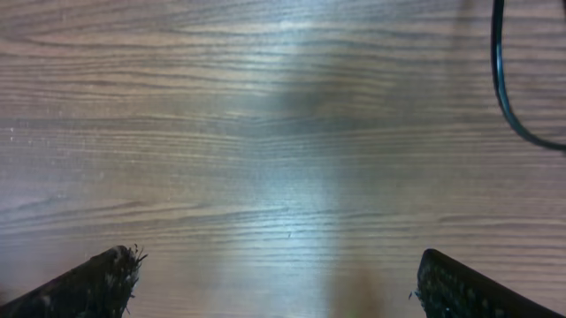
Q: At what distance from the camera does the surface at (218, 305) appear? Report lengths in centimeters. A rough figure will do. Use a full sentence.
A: From the viewpoint of this photo, the surface at (218, 305) is 35 centimeters away.
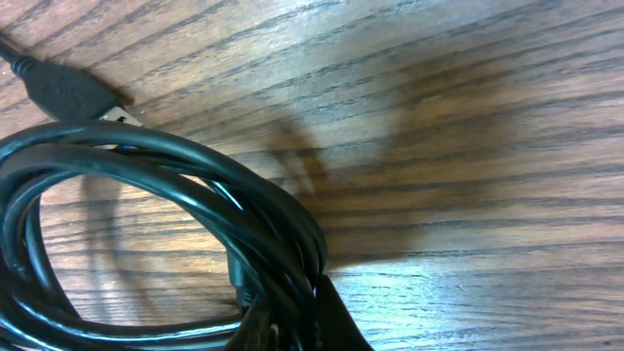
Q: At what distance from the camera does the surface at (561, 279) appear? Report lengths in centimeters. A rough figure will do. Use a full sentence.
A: From the viewpoint of this photo, the surface at (561, 279) is 9 centimeters away.
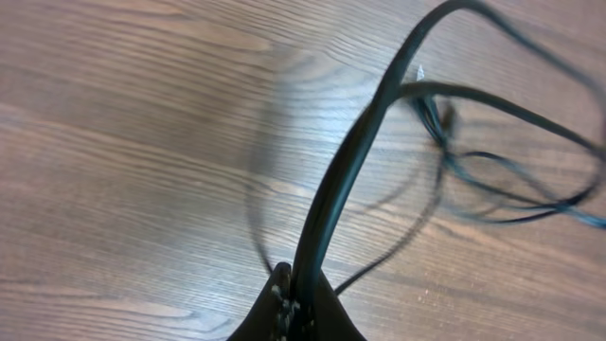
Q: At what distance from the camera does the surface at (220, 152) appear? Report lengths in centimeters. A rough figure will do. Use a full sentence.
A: From the viewpoint of this photo, the surface at (220, 152) is 29 centimeters away.
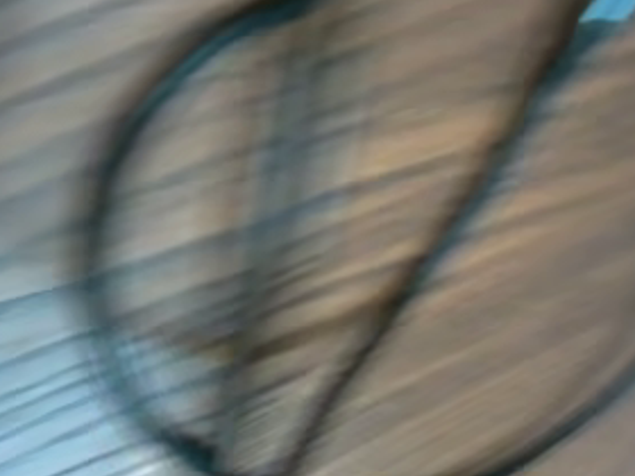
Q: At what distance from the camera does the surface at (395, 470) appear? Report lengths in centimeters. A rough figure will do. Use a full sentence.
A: From the viewpoint of this photo, the surface at (395, 470) is 20 centimeters away.
